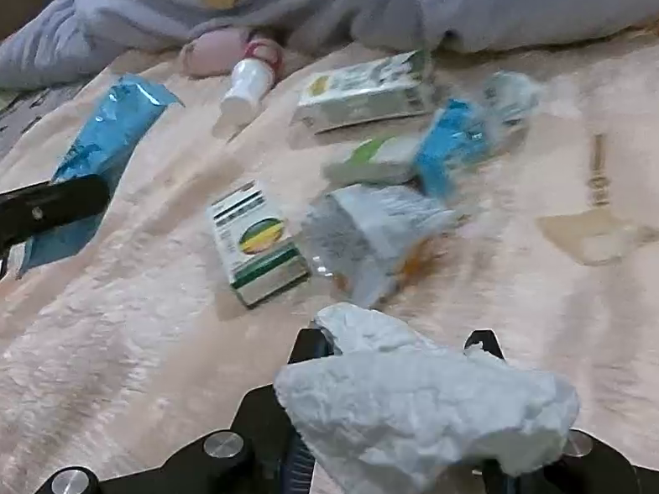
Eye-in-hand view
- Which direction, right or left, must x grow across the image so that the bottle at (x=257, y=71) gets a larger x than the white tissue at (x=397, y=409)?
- Left
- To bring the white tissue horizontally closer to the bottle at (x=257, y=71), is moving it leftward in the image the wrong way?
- No
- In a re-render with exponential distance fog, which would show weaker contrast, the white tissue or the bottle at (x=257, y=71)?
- The bottle
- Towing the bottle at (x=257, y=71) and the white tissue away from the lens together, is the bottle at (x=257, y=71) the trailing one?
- No
